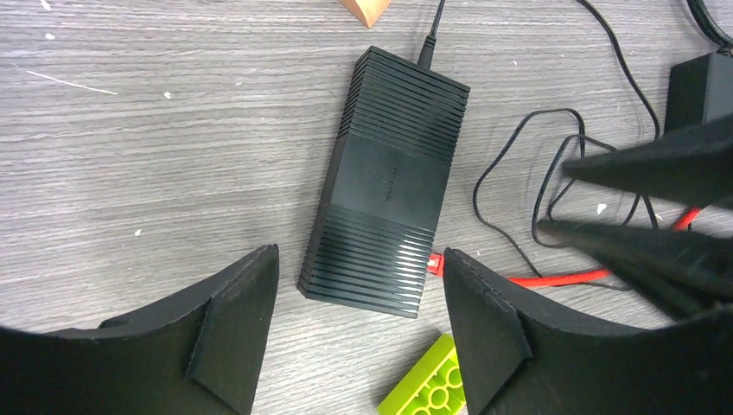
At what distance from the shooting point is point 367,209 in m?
0.202

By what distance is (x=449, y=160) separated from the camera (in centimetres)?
21.8

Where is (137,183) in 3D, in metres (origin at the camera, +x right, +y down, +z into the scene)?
(-0.117, -0.013, 0.189)

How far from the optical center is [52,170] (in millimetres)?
177

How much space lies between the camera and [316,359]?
21.8 centimetres

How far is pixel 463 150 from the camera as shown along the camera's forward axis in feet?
0.817

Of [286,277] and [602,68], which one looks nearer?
[286,277]

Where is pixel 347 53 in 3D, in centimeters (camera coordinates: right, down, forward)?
(-1.1, -9.4, 22.4)

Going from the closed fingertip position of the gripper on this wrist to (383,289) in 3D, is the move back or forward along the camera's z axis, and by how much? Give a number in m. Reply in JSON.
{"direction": "forward", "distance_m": 0.056}

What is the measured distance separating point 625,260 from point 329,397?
0.172 meters

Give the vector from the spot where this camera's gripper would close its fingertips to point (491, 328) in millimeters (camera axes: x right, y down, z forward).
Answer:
(34, 12, -57)

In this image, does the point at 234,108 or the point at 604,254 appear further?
the point at 234,108

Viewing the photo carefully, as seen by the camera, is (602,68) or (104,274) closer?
(104,274)

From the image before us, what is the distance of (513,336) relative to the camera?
79 millimetres

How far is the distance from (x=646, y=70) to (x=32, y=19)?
41.0cm

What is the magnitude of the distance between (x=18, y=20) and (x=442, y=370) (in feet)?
0.932

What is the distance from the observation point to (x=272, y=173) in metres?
0.210

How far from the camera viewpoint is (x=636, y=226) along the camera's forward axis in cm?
15.1

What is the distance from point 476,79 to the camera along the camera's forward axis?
9.93 inches

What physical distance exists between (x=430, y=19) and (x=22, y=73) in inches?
8.77

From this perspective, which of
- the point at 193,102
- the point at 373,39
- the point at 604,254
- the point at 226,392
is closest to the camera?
the point at 226,392

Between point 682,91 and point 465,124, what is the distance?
201 mm

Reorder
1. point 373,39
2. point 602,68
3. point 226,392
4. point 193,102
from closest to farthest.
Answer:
point 226,392, point 193,102, point 373,39, point 602,68

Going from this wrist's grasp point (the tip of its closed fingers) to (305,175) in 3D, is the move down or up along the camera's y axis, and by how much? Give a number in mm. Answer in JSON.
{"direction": "up", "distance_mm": 38}

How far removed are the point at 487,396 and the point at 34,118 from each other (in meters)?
0.224

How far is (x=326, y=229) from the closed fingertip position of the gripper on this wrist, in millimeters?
50

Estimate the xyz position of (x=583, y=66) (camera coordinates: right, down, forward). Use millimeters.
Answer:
(166, -110, 283)
